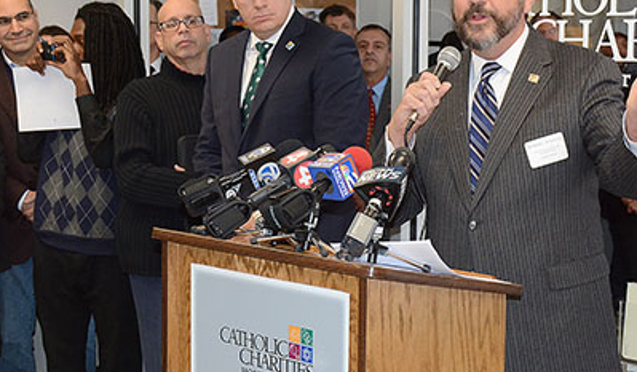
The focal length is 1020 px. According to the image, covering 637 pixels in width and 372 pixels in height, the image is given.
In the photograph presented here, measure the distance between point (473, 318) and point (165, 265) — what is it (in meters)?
0.69

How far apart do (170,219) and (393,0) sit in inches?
44.5

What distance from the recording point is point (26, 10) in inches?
168

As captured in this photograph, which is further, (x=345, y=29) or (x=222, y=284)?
(x=345, y=29)

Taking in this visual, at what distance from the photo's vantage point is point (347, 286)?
1.90 meters

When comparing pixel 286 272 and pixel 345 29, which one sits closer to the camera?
pixel 286 272

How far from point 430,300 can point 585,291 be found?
2.10ft

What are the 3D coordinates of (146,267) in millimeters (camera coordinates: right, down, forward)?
(-621, 293, 3687)

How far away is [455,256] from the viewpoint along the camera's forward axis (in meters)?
2.51

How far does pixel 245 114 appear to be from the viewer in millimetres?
3287

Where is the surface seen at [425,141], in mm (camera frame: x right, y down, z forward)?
(272, -114, 2612)

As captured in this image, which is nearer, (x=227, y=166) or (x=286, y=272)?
(x=286, y=272)

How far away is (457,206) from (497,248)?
0.14m

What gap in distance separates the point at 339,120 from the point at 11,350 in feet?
7.17

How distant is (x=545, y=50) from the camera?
2.52m

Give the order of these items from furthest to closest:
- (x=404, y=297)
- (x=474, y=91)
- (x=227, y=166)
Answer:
(x=227, y=166) → (x=474, y=91) → (x=404, y=297)

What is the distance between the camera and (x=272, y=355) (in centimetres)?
205

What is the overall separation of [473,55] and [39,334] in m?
3.53

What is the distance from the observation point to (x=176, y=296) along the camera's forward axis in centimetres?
226

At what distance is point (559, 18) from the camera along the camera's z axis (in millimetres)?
3202

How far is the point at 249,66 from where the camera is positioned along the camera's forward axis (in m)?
3.35

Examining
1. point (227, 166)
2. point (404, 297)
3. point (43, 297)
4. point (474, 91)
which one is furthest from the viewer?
point (43, 297)

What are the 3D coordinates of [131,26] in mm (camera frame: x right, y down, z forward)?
(-750, -641, 4099)
